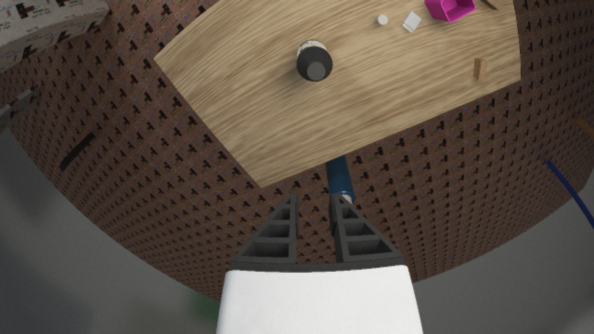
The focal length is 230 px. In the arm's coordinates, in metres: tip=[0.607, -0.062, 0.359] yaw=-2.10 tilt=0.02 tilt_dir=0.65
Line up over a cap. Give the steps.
Cap: pixel (380, 19)
Where the gripper would land: (306, 75)
Offset right in the picture ≈ 0.162 m
Offset up in the picture ≈ 0.111 m
Picture right, in the arm's axes = (cos(yaw), sin(yaw)) = (cos(-2.10), sin(-2.10)) = (-0.505, -0.863)
Picture up, in the arm's axes = (-sin(yaw), cos(yaw)) = (0.863, -0.505)
Move = offset right × picture right + offset up × picture up = 0.162 × (-0.505, -0.863) + 0.111 × (0.863, -0.505) = (0.014, -0.196) m
New position = tip + move = (0.607, -0.062) + (0.014, -0.196) = (0.621, -0.258) m
Distance to move = √(0.014² + (-0.196)²) = 0.196 m
Lined up to begin with (within 0.02 m)? 0.196 ≥ 0.02, so no
